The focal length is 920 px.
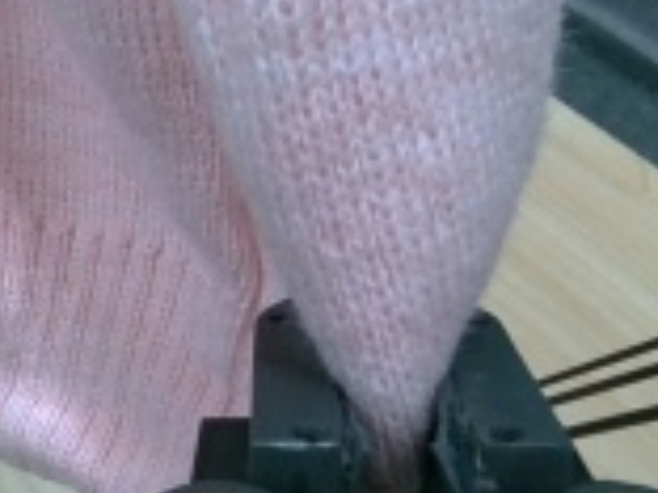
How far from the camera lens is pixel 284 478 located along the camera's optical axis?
0.078 meters

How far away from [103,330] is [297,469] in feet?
0.244

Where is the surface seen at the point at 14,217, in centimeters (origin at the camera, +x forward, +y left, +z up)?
(14.1, 4.9, 0.4)

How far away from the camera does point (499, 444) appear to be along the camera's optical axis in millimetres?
77

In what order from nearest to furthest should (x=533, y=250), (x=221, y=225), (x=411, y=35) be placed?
1. (x=411, y=35)
2. (x=221, y=225)
3. (x=533, y=250)

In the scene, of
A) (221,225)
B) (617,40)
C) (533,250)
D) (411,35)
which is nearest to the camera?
(411,35)

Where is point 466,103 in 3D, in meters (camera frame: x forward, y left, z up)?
(0.079, -0.011, 0.012)

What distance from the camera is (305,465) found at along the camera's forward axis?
7.9 cm

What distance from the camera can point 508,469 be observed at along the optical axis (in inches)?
3.02

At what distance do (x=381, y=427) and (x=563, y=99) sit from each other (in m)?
1.428

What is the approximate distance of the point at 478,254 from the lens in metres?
0.086

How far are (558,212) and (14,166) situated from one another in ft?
1.144

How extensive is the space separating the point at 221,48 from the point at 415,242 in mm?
24

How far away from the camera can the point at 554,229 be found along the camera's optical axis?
17.46 inches

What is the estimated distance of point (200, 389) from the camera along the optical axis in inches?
5.49

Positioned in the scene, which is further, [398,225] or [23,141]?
[23,141]

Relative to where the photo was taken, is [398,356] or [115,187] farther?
[115,187]

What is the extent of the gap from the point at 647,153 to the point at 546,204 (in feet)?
3.231

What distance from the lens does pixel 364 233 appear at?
0.081 meters

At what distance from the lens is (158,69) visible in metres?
0.115

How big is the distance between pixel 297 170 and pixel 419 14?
0.016m

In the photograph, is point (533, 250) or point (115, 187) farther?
point (533, 250)

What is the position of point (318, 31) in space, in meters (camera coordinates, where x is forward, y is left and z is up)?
(0.075, 0.001, 0.017)
